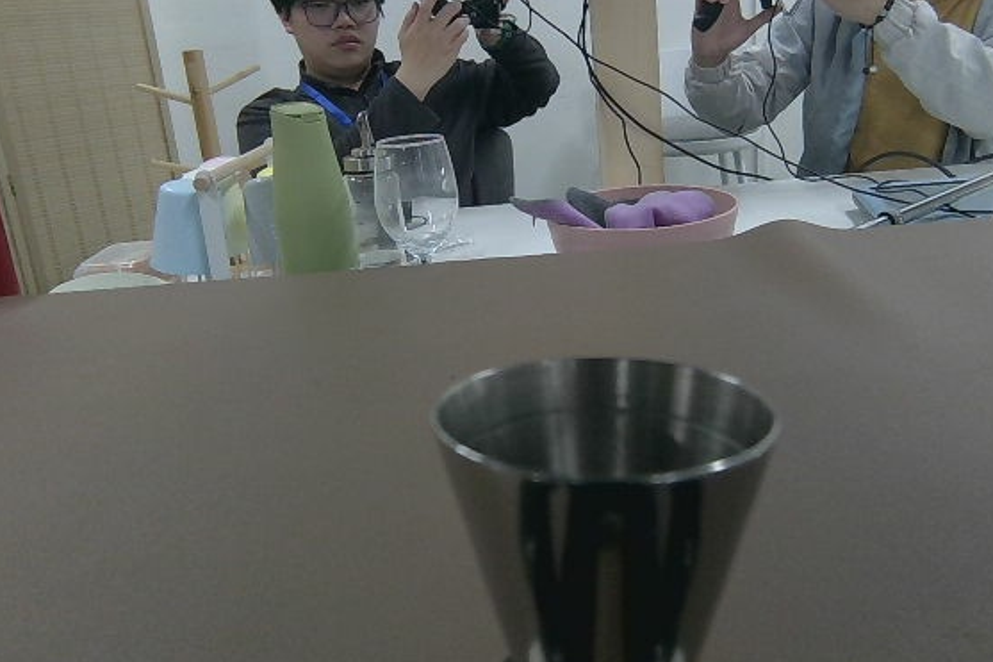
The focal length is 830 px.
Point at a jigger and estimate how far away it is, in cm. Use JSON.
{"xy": [644, 539], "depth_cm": 16.0}
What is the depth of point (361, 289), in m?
0.632
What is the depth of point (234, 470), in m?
0.383
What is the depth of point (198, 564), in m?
0.316
